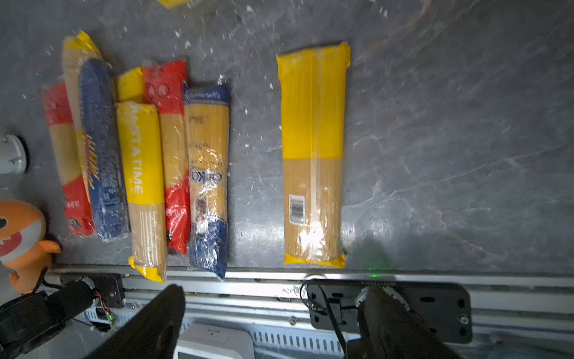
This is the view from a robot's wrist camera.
If an outpainting tool extended the scene outward past the red-wrapped spaghetti pack located at (164, 77), away from the white label located at (296, 199), which border would grow, left or right? left
If the camera were centred on the red-wrapped spaghetti pack located at (164, 77) and should pan to centre the white label located at (296, 199), which pan direction would be an error, left or right? left
If this photo were turned upside down, which would then appear lower in it: the white label located at (296, 199) or the red-wrapped spaghetti pack located at (164, 77)? the red-wrapped spaghetti pack
